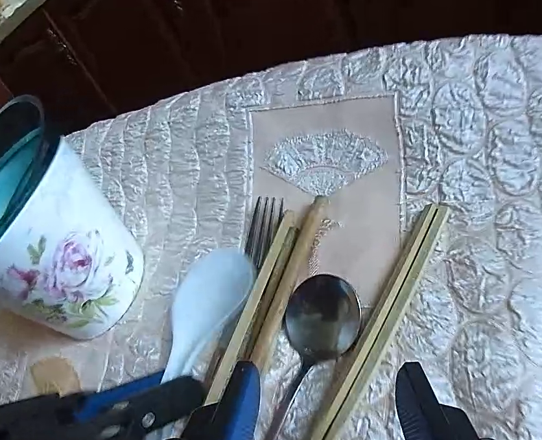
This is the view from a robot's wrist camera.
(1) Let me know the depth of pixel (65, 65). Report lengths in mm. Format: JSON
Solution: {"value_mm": 1026}
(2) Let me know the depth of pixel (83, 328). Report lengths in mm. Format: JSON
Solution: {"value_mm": 251}
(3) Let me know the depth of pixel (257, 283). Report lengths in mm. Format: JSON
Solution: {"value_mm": 216}
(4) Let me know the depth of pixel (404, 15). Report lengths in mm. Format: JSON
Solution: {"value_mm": 715}
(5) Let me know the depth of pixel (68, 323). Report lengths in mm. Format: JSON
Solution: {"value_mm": 240}
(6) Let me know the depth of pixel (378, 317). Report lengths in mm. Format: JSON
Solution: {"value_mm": 179}
